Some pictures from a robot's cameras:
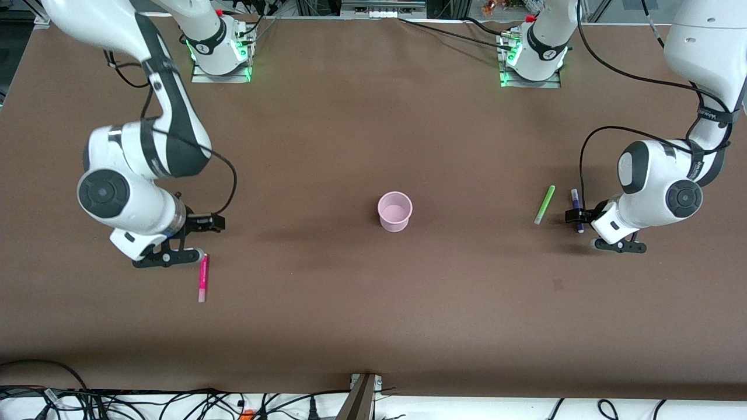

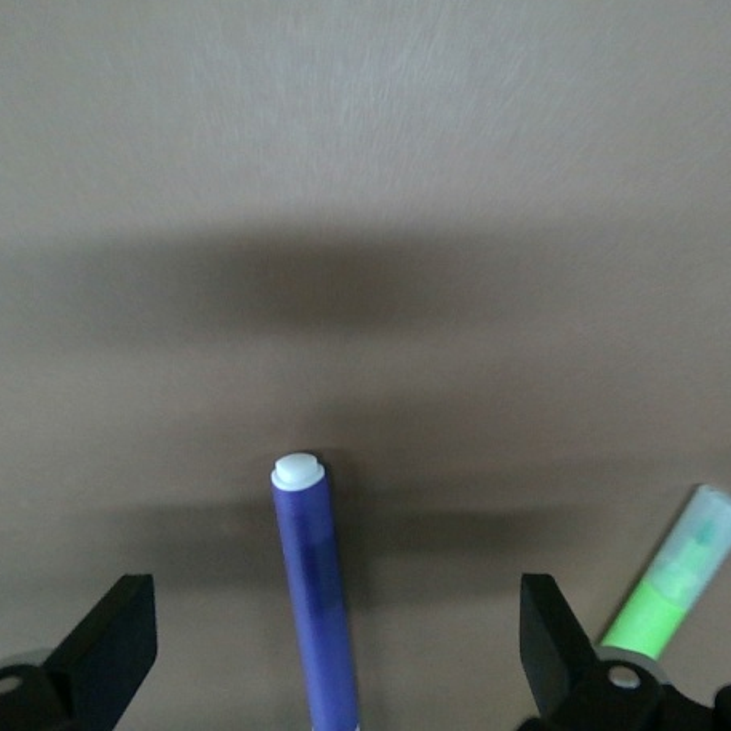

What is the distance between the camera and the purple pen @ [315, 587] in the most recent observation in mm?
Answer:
186 mm
